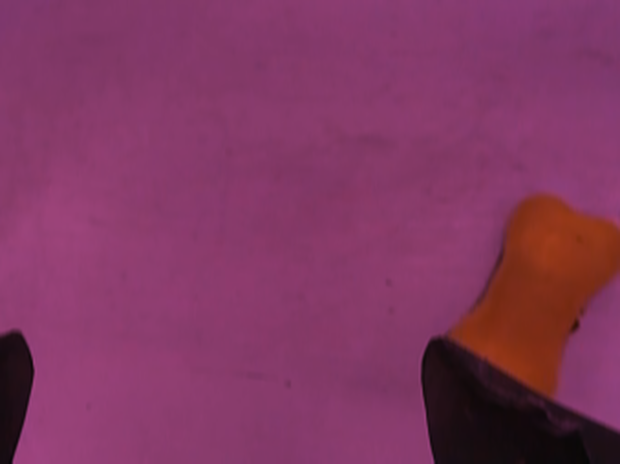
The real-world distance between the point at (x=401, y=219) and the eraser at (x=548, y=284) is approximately 6 cm.
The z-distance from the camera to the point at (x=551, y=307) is 25 cm.
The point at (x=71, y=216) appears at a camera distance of 31 cm.
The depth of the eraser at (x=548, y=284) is 25 cm.
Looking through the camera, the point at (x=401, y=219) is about 28 cm away.
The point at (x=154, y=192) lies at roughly 31 cm from the camera.
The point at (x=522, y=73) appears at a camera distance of 28 cm.
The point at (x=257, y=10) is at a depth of 31 cm.
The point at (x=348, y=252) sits 28 cm from the camera.
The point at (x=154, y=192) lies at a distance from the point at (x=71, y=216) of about 4 cm.
